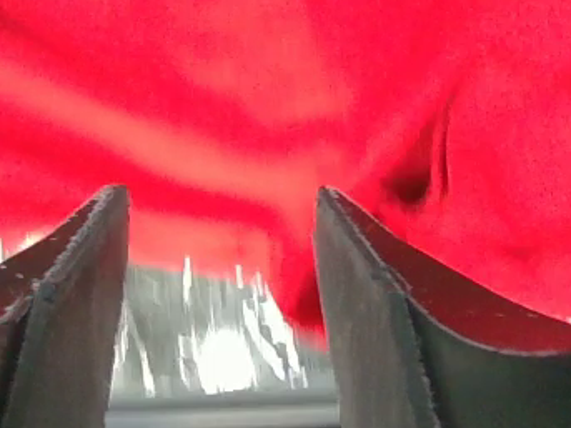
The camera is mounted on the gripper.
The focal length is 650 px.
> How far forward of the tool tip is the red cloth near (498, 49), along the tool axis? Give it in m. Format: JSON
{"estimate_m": 0.100}
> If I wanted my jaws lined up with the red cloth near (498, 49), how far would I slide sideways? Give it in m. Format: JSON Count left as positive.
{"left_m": -0.107}
